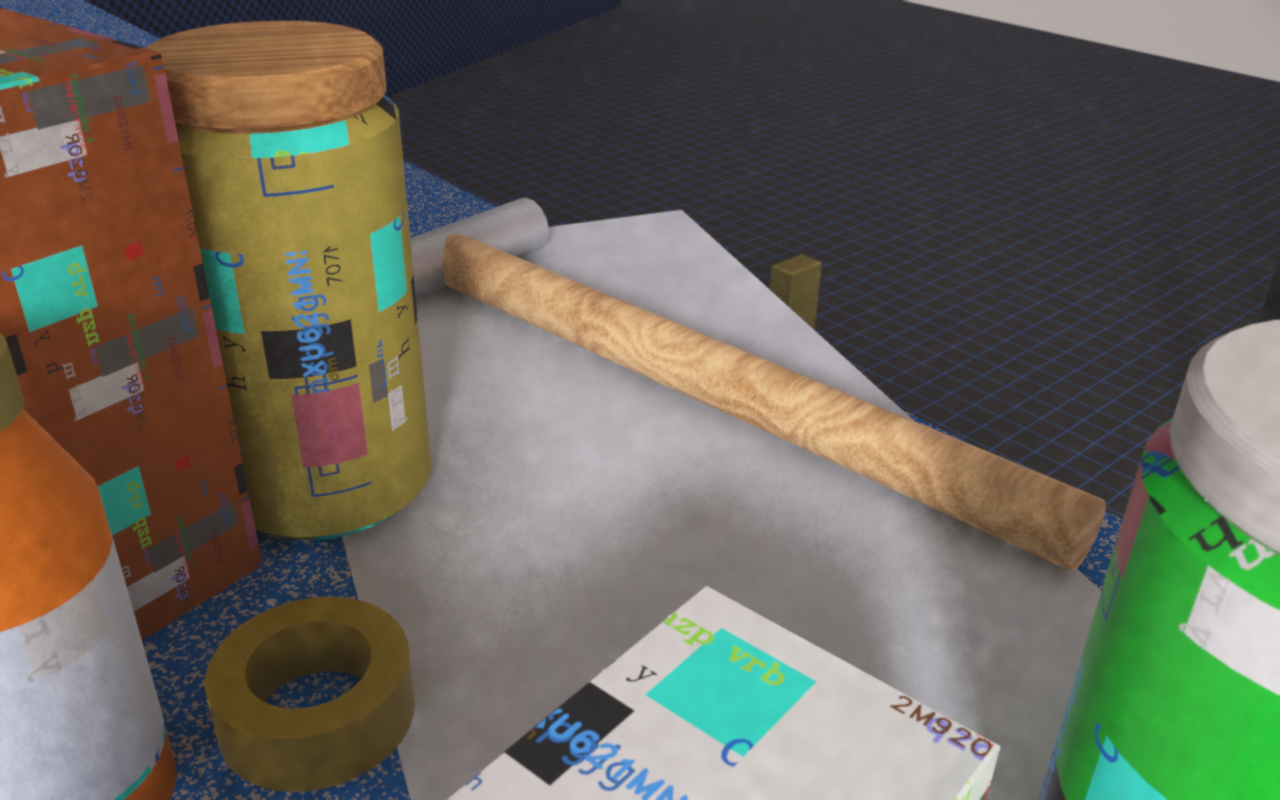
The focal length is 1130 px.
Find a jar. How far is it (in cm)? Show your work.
Location: (306, 266)
Edges: (259, 21), (373, 525)
Apparent size = sqrt((373 - 259)^2 + (525 - 21)^2) = 517 px
Real size ≈ 15.8 cm
Distance from the camera = focal length * real size / apparent size = 1130 * 15.8 / 517 = 34.5 cm
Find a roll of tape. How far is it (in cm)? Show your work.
Location: (322, 730)
Edges: (212, 719), (410, 669)
Apparent size = sqrt((410 - 212)^2 + (719 - 669)^2) = 204 px
Real size ≈ 4.9 cm
Distance from the camera = focal length * real size / apparent size = 1130 * 4.9 / 204 = 27.1 cm
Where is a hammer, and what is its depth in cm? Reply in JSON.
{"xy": [757, 388], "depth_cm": 41.7}
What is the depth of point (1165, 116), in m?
3.870
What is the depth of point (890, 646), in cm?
33.2
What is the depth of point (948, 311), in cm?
255.3
